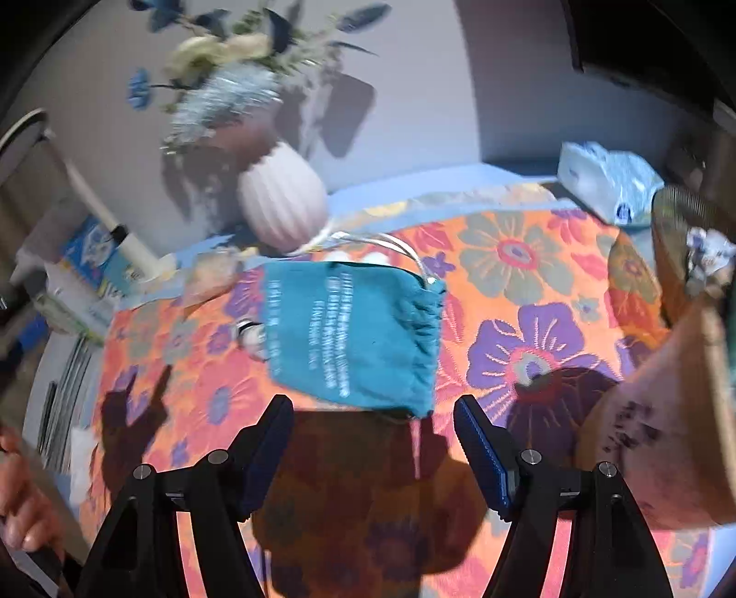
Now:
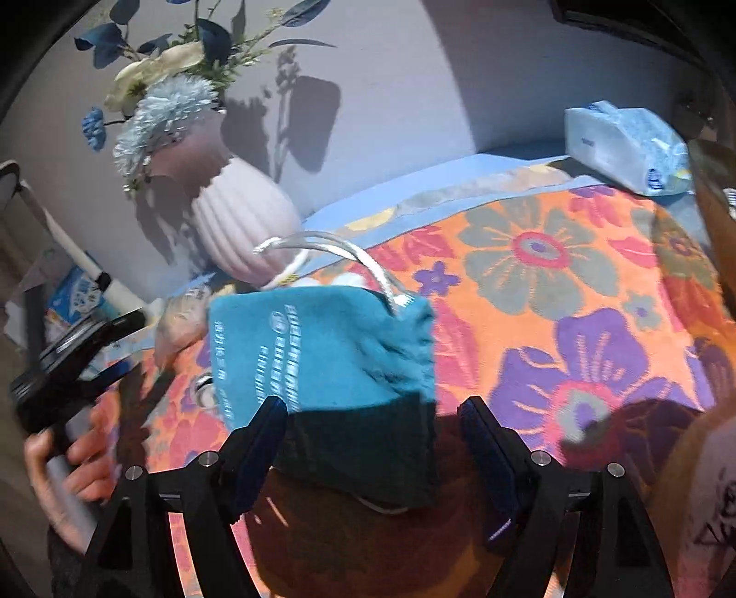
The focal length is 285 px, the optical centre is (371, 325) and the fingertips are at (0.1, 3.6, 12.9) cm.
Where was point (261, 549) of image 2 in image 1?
[295, 457]
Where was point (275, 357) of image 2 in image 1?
[328, 310]
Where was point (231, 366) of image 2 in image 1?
[286, 315]
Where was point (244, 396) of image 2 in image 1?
[296, 338]
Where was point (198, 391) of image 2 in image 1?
[241, 332]
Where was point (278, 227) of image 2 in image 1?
[314, 206]
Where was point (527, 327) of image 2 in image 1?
[499, 307]
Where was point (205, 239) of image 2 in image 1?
[246, 208]
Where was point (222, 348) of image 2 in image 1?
[278, 300]
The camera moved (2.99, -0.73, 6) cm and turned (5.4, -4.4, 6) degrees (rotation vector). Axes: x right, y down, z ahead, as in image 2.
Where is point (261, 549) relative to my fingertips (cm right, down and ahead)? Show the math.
In image 1: (295, 457)
Lens distortion: too large to triangulate
Estimated depth ≈ 11.3 cm
Right of the camera ≈ -6.1 cm
Down from the camera ≈ 12.5 cm
Offset = (right, down, depth) - fingertips = (-6.1, 12.5, 11.3) - (0.1, 3.6, 12.9) = (-6.2, 8.9, -1.6) cm
If I closed now, would that point be between the fingertips? no
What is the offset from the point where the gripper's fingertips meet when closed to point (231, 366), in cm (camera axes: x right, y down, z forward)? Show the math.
In image 1: (286, 315)
Lens distortion: too large to triangulate
Estimated depth ≈ 12.4 cm
Right of the camera ≈ -6.8 cm
Down from the camera ≈ 2.0 cm
Offset = (right, down, depth) - fingertips = (-6.8, 2.0, 12.4) - (0.1, 3.6, 12.9) = (-6.9, -1.6, -0.5) cm
If I closed now, would that point be between the fingertips? no
